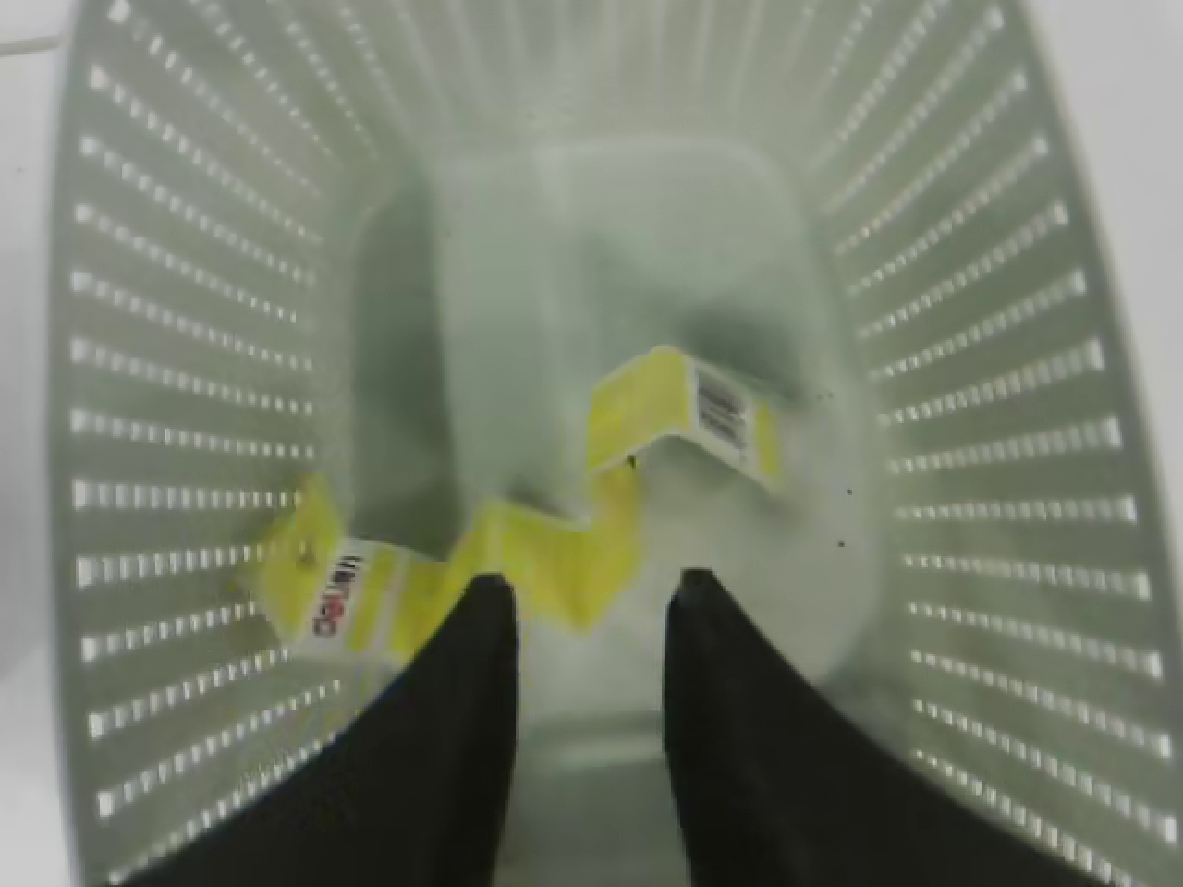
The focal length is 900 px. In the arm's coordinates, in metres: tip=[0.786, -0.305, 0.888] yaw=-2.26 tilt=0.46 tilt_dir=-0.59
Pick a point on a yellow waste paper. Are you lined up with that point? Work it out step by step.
Yellow waste paper: at (538, 553)
Where the gripper would land: (598, 532)
Offset right in the image ~ -0.013 m
Offset up in the image ~ -0.004 m
Image right, in the arm's axes = (cos(yaw), sin(yaw)) = (cos(-2.26), sin(-2.26)) = (-0.636, -0.772)
Image up, in the arm's axes = (-sin(yaw), cos(yaw)) = (0.772, -0.636)
Move = offset right * image right + offset up * image up = -0.013 * (-0.636, -0.772) + (-0.004) * (0.772, -0.636) = (0.005, 0.013) m
New position = tip + move = (0.786, -0.305) + (0.005, 0.013) = (0.791, -0.292) m
Distance to move = sqrt(0.005**2 + 0.013**2) = 0.014 m
Lined up (within 0.02 m)? 0.014 < 0.02, so yes
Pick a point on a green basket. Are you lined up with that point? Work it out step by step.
Green basket: at (185, 372)
Where the gripper would land: (598, 532)
Offset right in the image ~ -0.079 m
Offset up in the image ~ 0.035 m
Image right, in the arm's axes = (cos(yaw), sin(yaw)) = (cos(-2.26), sin(-2.26)) = (-0.636, -0.772)
Image up, in the arm's axes = (-sin(yaw), cos(yaw)) = (0.772, -0.636)
Move = offset right * image right + offset up * image up = -0.079 * (-0.636, -0.772) + 0.035 * (0.772, -0.636) = (0.077, 0.039) m
New position = tip + move = (0.786, -0.305) + (0.077, 0.039) = (0.863, -0.266) m
Distance to move = sqrt(0.077**2 + 0.039**2) = 0.086 m
Lined up (within 0.02 m)? 0.086 >= 0.02, so no
